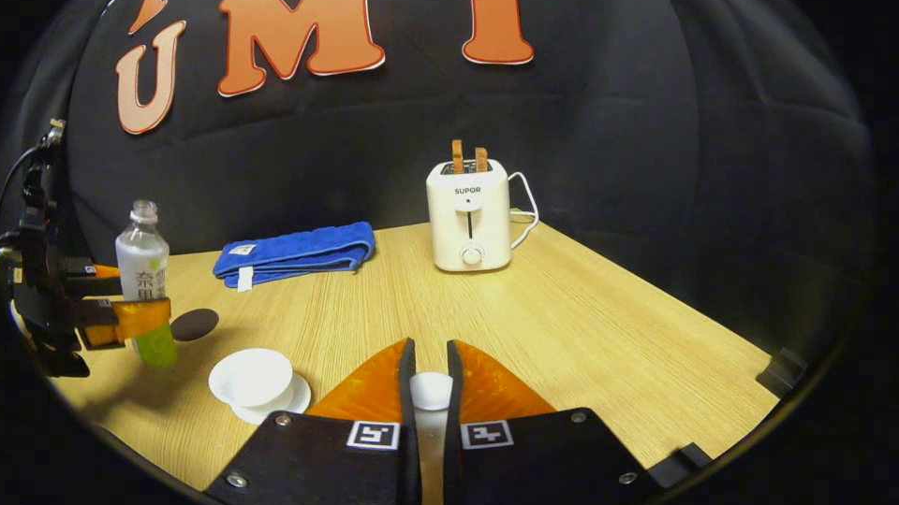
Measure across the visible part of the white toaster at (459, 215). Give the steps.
Physical span ≈ 12.5 cm
Edges: (428, 217), (509, 213)
Span in the image = √((509 - 428)² + (217 - 213)²) = 81 px
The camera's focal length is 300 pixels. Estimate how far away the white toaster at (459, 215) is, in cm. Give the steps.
Depth = focal length × physical span / span in the image = 300 × 12.5 / 81 = 46.3 cm
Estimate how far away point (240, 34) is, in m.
0.473
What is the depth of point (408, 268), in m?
0.520
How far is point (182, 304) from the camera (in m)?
0.402
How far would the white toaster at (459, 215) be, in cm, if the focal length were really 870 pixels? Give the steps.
Depth = focal length × physical span / span in the image = 870 × 12.5 / 81 = 134.3 cm
